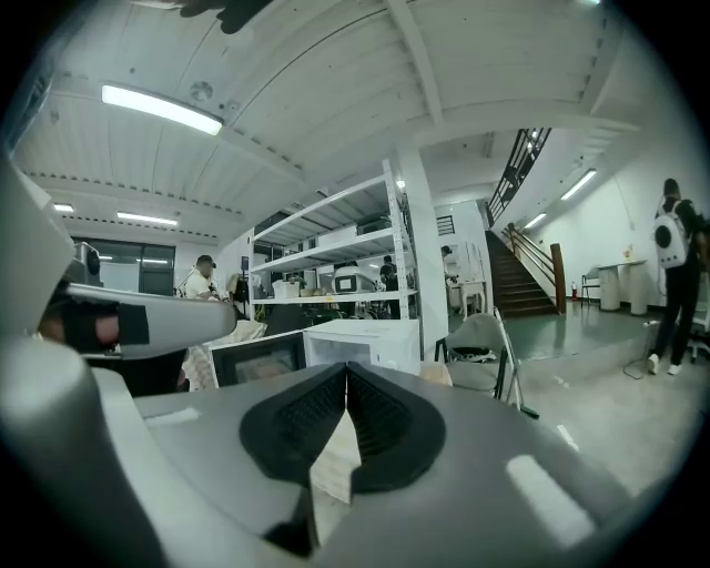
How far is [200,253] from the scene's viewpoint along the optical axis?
12.349ft

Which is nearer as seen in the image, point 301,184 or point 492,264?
point 301,184

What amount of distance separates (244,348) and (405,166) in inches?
73.18

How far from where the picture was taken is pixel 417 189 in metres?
1.365

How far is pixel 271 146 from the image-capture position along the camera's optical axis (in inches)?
63.69

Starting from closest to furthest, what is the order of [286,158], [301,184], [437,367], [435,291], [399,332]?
[399,332] → [437,367] → [435,291] → [286,158] → [301,184]

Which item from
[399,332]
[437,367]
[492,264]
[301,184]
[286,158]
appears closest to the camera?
[399,332]

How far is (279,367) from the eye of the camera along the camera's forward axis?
0.564m

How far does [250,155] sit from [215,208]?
1.949m

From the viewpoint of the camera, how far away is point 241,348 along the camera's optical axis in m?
0.458

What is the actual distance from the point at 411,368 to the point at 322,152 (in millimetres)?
2454

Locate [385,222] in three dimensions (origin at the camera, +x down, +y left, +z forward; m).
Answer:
(-0.472, -0.265, 1.286)

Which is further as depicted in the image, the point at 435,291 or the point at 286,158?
the point at 286,158

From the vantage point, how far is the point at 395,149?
1.563m

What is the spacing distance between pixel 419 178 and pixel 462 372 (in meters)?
1.631

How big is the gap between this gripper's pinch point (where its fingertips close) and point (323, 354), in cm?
73.3

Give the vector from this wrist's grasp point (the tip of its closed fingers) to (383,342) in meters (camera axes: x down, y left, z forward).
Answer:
(0.124, -0.097, 0.360)

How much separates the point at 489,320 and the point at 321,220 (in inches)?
71.44

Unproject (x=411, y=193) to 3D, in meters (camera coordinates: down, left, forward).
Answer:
(-0.809, -0.541, 1.398)

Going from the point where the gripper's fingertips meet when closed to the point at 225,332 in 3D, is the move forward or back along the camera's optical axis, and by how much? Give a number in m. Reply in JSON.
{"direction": "back", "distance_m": 0.020}

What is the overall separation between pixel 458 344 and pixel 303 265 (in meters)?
1.816

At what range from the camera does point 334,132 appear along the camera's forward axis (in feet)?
5.091

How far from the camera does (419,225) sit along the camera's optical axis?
1358mm

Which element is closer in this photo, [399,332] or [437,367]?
[399,332]

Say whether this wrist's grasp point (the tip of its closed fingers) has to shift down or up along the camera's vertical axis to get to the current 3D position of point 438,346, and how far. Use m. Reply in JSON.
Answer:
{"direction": "down", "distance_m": 0.440}

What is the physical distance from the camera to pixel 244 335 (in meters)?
1.488

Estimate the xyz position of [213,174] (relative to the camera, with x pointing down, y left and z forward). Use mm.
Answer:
(-1570, 2037, 1796)
